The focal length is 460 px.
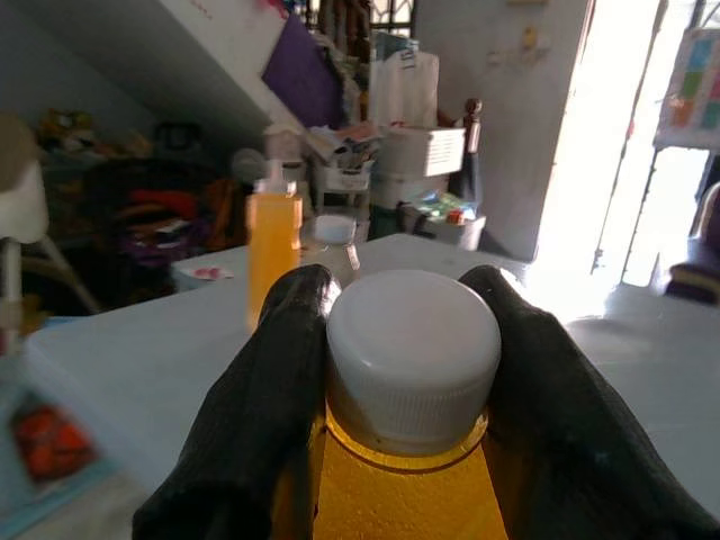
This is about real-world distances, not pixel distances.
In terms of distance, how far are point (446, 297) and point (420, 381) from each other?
0.062 ft

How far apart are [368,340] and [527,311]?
28 mm

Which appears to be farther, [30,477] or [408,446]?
[30,477]

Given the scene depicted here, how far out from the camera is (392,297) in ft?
0.25

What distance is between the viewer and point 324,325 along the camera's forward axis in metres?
0.07

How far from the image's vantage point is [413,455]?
7.2 cm

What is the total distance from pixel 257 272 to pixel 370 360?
406 millimetres

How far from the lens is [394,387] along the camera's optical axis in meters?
0.06

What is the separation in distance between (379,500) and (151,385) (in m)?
0.38

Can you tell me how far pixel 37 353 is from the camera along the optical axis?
430mm

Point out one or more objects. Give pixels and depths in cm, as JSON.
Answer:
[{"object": "orange bottle", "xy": [406, 473], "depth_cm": 7.5}, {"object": "white bottle cap", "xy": [413, 358], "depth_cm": 6.6}]

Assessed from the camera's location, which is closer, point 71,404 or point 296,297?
point 296,297

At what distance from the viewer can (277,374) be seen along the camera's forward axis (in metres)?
0.06

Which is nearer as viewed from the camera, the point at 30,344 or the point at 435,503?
the point at 435,503

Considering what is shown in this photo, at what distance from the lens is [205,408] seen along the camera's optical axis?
6.1 cm

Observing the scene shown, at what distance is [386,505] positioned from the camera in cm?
8.0

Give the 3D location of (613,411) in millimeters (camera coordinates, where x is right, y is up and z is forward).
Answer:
(33, -19, 59)

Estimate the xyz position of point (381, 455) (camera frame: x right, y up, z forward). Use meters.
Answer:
(0.004, -0.030, 0.073)
